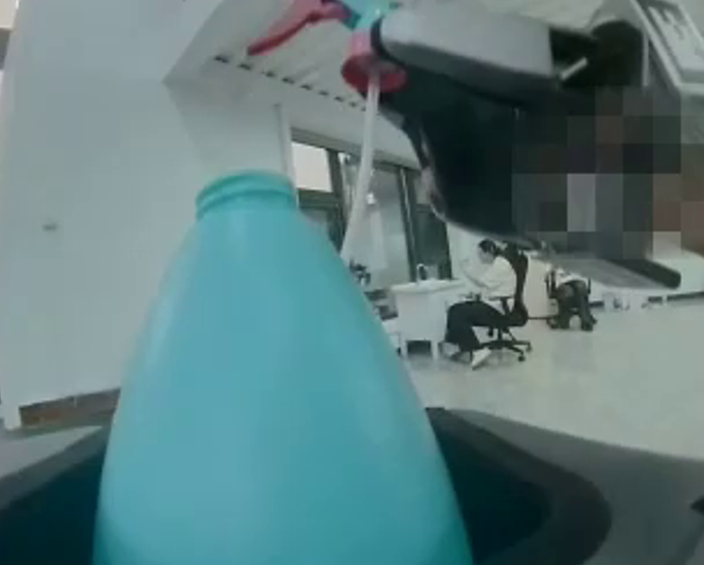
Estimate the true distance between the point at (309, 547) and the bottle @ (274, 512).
0.009 meters
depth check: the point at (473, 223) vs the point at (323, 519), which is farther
the point at (473, 223)
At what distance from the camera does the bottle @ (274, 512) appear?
0.054 meters
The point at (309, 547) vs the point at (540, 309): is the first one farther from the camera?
no
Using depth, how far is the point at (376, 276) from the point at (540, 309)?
2.045 meters
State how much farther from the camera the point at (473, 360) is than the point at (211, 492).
3.181 meters
